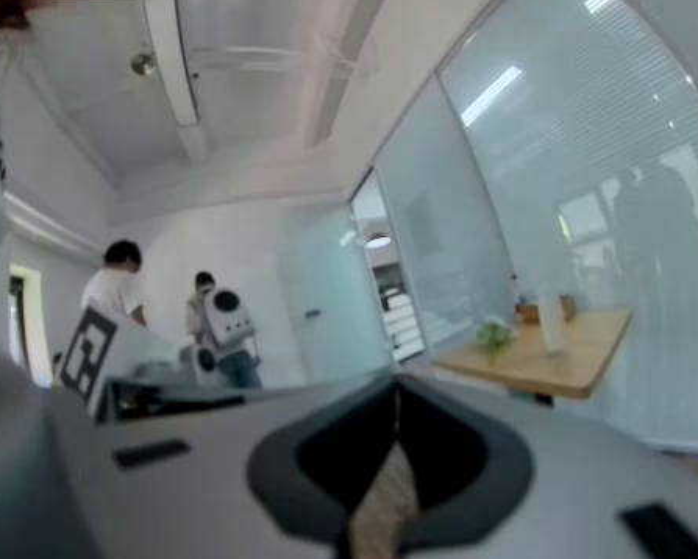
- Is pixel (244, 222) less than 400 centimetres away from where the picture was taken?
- Yes
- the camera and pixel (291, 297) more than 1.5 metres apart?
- Yes
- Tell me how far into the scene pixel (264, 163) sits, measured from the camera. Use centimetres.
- 306.6 centimetres
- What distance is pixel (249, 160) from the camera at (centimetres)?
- 302.4 centimetres
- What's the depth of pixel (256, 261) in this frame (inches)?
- 108.6 inches
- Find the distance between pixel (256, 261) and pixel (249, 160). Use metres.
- 1.497 metres
